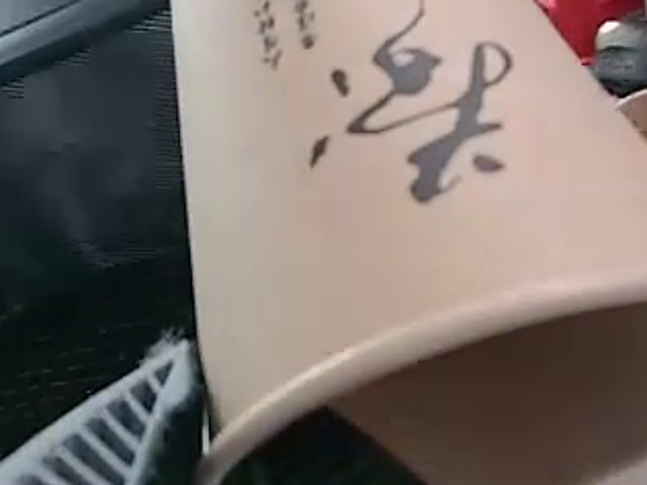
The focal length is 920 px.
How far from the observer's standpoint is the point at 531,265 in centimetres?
9.6

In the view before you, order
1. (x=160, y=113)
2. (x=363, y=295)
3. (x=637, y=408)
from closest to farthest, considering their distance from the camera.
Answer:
(x=363, y=295) < (x=637, y=408) < (x=160, y=113)

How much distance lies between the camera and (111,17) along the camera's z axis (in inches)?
21.30

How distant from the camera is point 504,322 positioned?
0.093 metres

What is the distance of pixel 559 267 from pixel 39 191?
0.658 metres

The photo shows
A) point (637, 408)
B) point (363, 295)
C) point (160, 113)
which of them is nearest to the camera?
point (363, 295)

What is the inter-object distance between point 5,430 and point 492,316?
0.799 m

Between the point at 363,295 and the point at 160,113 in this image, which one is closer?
the point at 363,295

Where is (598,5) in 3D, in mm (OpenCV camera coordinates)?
(541, -469, 1850)

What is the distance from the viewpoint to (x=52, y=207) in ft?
2.358

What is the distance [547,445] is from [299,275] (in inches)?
2.70

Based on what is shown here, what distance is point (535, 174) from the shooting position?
105 mm

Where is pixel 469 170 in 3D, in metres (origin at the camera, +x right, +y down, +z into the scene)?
(0.017, -0.008, 0.106)

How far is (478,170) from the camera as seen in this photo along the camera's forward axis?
4.16 inches

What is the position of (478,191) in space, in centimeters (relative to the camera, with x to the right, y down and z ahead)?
(1.7, -0.6, 10.4)

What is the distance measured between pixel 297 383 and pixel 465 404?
0.219 ft

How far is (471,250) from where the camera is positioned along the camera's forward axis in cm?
9.8

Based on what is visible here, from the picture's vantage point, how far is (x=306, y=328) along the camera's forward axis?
103 millimetres

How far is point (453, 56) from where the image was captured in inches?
4.73

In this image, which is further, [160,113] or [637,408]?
[160,113]

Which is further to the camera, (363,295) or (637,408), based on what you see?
(637,408)

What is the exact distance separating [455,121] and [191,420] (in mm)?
51
